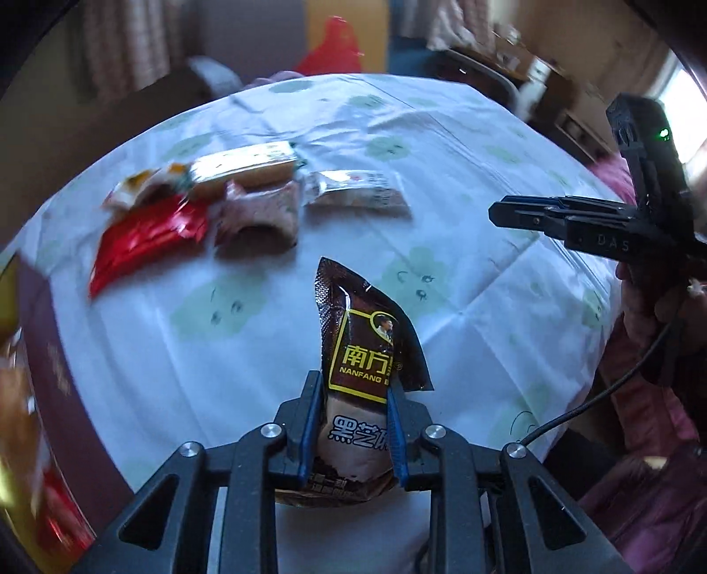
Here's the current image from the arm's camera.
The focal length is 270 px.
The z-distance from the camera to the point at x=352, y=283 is 132 millimetres.
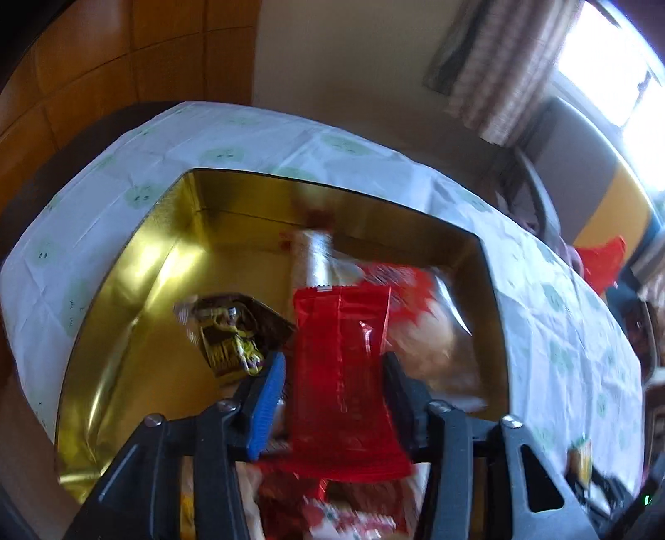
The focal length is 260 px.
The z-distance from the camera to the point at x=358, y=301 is 128 millimetres.
